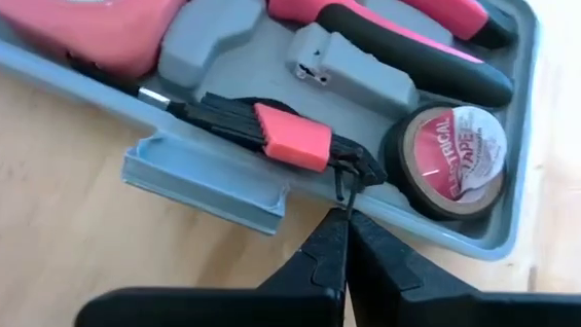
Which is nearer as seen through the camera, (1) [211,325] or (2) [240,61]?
(1) [211,325]

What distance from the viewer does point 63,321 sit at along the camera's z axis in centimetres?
10.2

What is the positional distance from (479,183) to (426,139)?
0.02 metres

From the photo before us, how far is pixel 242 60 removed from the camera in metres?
0.12

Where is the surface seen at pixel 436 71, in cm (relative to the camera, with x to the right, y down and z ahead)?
(5.5, -3.5, 12.3)

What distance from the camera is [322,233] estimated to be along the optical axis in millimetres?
84

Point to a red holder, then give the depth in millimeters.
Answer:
(280, 134), 92 millimeters

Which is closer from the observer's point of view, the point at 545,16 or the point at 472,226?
the point at 472,226

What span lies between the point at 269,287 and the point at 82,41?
0.09 meters

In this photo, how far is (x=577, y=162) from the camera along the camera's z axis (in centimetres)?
16.5

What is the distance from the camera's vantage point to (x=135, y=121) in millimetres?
98

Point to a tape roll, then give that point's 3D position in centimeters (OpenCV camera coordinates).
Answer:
[450,155], at (5.6, -0.3, 11.4)

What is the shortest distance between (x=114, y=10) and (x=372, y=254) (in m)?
0.10

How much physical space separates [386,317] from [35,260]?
10.5cm

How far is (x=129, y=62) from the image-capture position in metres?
0.10

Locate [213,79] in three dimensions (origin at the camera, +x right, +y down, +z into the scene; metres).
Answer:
(-0.027, -0.030, 0.120)

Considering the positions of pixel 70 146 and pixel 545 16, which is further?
pixel 545 16

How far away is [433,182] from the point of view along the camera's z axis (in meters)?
0.11

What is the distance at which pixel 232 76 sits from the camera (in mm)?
122
